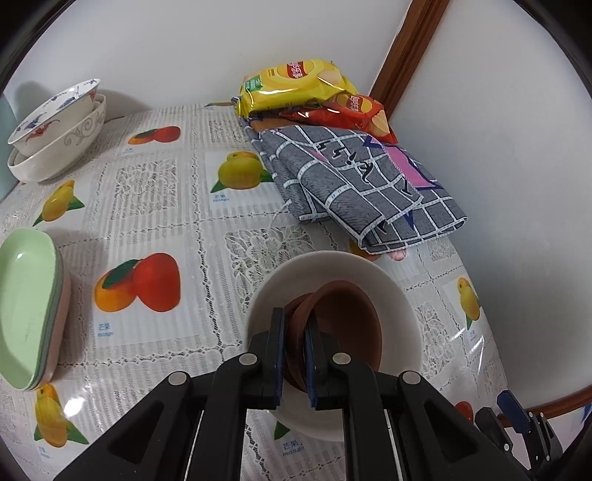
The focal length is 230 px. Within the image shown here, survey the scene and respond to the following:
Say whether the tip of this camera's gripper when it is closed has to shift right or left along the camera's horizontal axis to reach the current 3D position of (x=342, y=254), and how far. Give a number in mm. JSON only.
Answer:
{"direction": "right", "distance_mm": 35}

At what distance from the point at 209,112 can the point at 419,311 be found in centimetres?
43.1

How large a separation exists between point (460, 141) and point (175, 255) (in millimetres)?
524

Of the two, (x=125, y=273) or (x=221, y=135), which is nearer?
(x=125, y=273)

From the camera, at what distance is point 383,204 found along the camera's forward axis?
0.777 feet

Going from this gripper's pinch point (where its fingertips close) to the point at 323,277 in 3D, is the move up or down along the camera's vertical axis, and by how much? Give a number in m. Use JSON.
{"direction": "up", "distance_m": 0.021}

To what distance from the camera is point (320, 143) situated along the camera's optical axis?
255 mm

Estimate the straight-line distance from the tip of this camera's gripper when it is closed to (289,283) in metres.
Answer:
0.022

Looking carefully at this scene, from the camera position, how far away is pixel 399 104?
16.95 inches

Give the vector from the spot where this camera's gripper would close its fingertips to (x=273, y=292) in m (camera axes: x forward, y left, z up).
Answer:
(0.003, 0.011, 0.014)

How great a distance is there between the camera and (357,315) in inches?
5.38

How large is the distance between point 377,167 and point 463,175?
24.7 centimetres

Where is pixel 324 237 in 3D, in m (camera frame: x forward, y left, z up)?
(0.222, -0.032, 0.020)

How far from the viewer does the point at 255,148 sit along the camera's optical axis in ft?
0.903

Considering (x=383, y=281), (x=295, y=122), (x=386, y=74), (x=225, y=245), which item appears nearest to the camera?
(x=383, y=281)

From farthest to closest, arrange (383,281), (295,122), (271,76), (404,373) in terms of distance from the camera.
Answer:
(295,122)
(271,76)
(383,281)
(404,373)

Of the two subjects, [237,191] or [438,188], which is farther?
[438,188]

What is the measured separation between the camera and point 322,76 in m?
0.260

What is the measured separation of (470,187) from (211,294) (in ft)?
1.587

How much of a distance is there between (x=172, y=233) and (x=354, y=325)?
0.564 ft

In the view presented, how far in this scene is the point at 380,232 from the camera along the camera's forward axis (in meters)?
0.224

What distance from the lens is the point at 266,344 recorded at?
91 millimetres

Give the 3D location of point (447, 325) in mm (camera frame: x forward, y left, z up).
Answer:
(210, -179, -78)

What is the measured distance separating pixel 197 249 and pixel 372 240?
0.539 ft

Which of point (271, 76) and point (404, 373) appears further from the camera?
point (271, 76)

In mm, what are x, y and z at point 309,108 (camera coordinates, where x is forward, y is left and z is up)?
(313, -28, 243)

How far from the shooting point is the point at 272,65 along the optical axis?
327mm
